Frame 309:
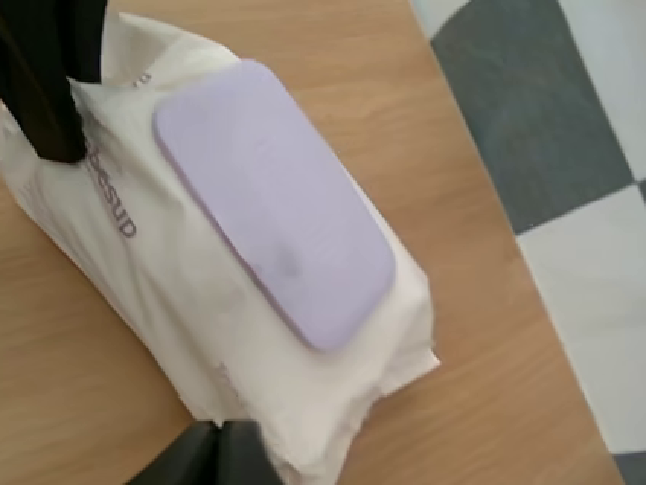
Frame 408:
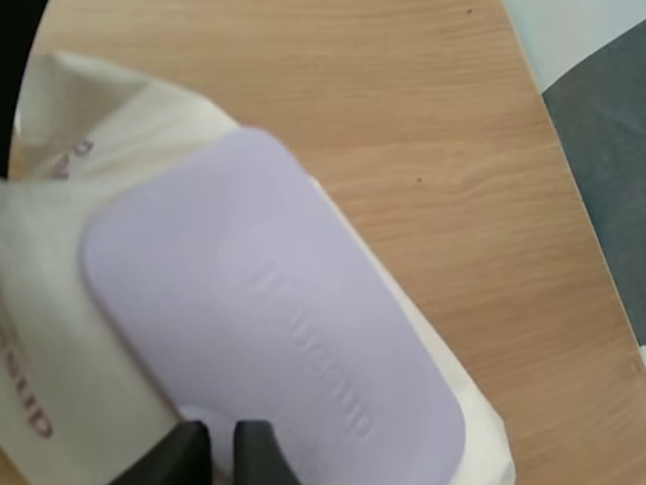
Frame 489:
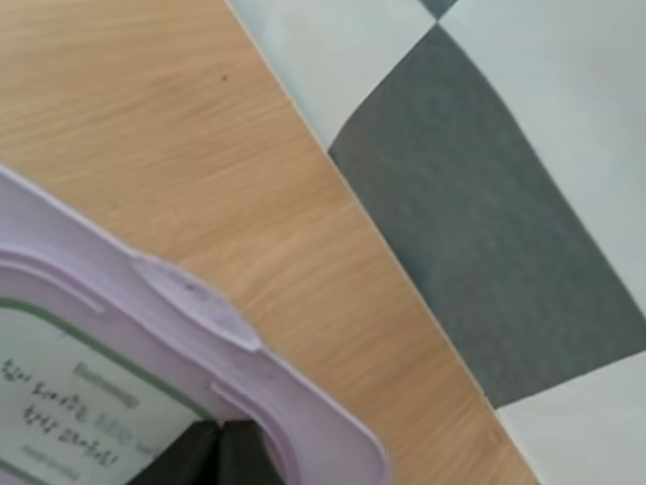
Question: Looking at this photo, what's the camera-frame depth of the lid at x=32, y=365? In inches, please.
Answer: 5 inches

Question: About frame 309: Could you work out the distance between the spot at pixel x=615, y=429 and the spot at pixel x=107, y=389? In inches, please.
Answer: 12 inches

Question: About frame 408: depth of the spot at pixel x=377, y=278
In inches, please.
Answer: 6 inches

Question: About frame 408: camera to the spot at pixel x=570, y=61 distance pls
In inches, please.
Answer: 13 inches

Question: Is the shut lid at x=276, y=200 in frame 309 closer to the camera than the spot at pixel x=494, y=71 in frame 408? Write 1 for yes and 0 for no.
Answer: 1

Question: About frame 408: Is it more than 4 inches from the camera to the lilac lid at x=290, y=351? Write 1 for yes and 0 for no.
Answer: 1

